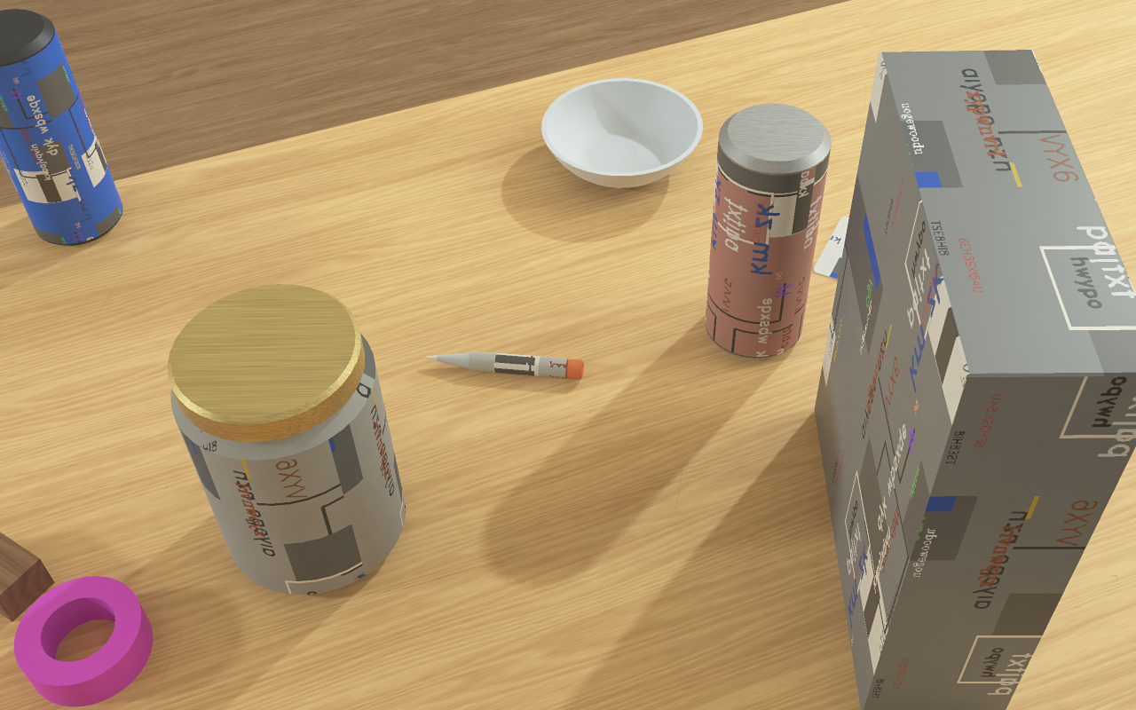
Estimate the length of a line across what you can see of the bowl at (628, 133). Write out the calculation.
Real span ≈ 9.8 cm
Edge pixels: (542, 133), (701, 133)
Span in pixels = 701 - 542 = 159 px
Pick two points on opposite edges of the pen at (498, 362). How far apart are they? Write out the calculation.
Real span ≈ 8.6 cm
Edge pixels: (426, 357), (583, 369)
Span in pixels = sqrt((583 - 426)^2 + (369 - 357)^2) = 157 px
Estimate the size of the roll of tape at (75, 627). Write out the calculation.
Real span ≈ 5.7 cm
Edge pixels: (50, 590), (118, 692)
Span in pixels = sqrt((118 - 50)^2 + (692 - 590)^2) = 123 px
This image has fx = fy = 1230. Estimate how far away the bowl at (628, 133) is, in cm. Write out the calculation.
Depth = focal length * real span / span in pixels = 1230 * 9.8 / 159 = 75.8 cm
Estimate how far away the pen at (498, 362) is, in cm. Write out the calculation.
Depth = focal length * real span / span in pixels = 1230 * 8.6 / 157 = 67.4 cm
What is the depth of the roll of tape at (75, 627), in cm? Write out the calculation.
Depth = focal length * real span / span in pixels = 1230 * 5.7 / 123 = 57.0 cm
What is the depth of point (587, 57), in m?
2.47
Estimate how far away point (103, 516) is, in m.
0.60
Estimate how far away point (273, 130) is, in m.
2.34
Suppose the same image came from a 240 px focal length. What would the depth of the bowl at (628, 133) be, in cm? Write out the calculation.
Depth = focal length * real span / span in pixels = 240 * 9.8 / 159 = 14.8 cm
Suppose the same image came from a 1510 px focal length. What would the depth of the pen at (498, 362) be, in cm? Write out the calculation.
Depth = focal length * real span / span in pixels = 1510 * 8.6 / 157 = 82.7 cm
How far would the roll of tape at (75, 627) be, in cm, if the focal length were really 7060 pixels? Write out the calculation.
Depth = focal length * real span / span in pixels = 7060 * 5.7 / 123 = 327.2 cm
